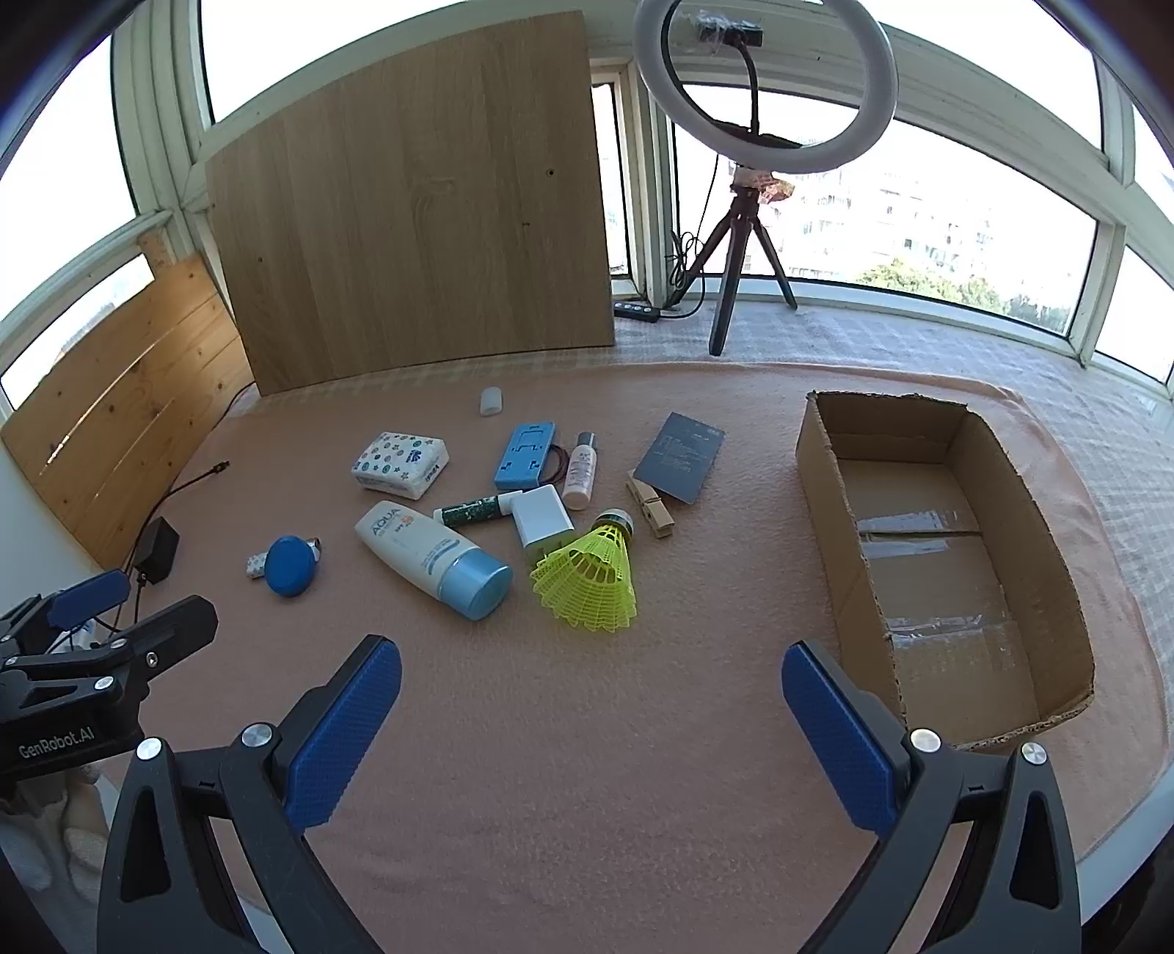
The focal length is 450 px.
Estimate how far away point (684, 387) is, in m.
0.420
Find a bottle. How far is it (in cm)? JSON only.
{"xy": [430, 555], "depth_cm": 28.4}
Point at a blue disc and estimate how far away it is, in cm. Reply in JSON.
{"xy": [291, 564], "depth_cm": 30.4}
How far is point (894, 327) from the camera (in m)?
0.496
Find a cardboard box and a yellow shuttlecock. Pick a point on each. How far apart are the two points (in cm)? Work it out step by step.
Cardboard box: at (960, 621), depth ≈ 22.3 cm
Yellow shuttlecock: at (585, 581), depth ≈ 25.3 cm
Offset in the image plane ≈ 25.5 cm
Depth offset = 25.3 − 22.3 = 3.0 cm
Straight-line distance = √(offset in the image plane² + depth offset²) = √(25.5² + 3.0²) = 25.7 cm
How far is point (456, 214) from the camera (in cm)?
40.2
